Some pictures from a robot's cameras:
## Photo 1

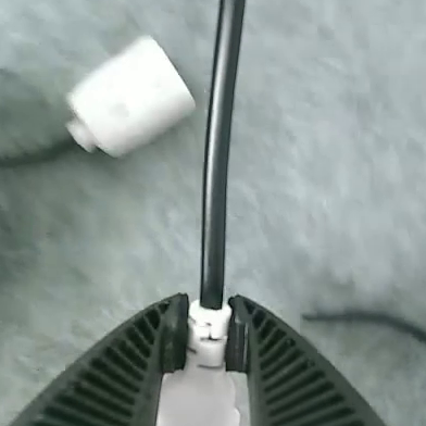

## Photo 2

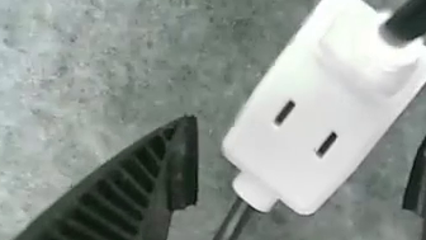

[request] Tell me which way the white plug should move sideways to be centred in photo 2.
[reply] Left.
